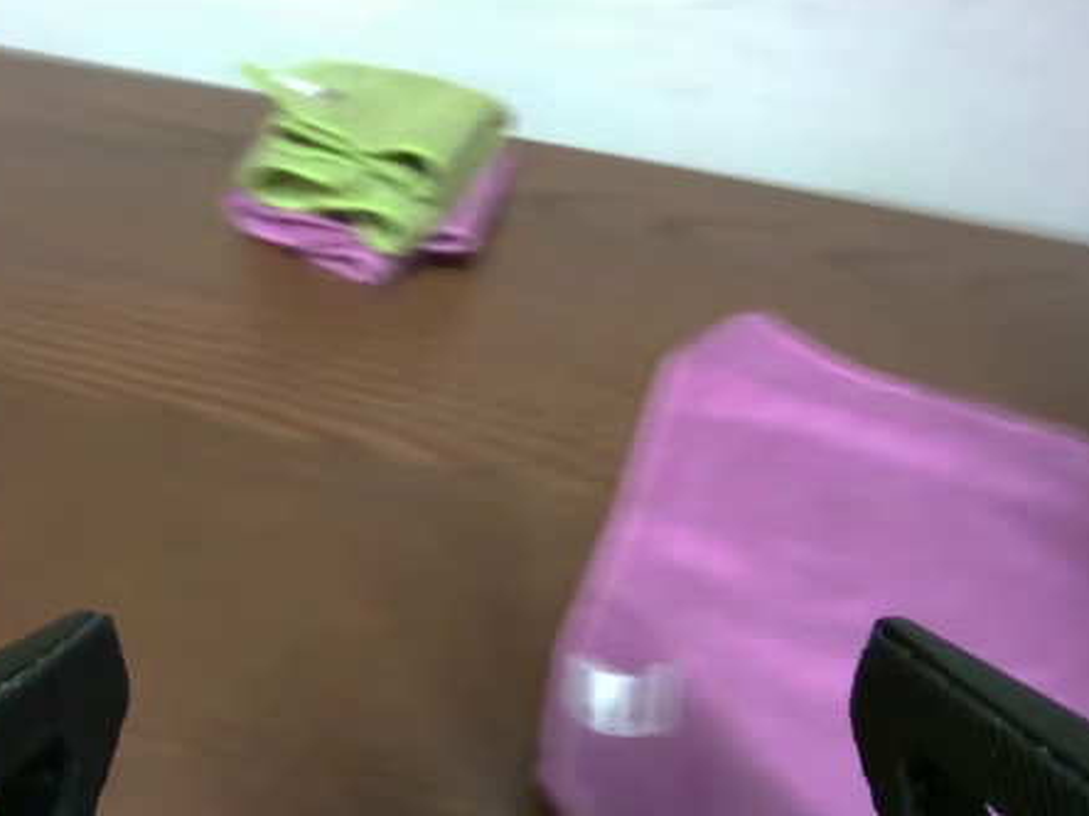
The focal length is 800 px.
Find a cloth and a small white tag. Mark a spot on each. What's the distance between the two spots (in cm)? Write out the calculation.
Cloth: pixel (839, 497), depth ≈ 34.5 cm
Small white tag: pixel (620, 704), depth ≈ 25.9 cm
Offset across the image ≈ 12.2 cm
Depth offset = 34.5 - 25.9 = 8.6 cm
Straight-line distance = sqrt(offset across the image^2 + depth offset^2) = sqrt(12.2^2 + 8.6^2) = 14.9 cm
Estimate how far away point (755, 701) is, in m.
0.265
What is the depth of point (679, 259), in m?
0.491
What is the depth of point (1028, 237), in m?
0.583
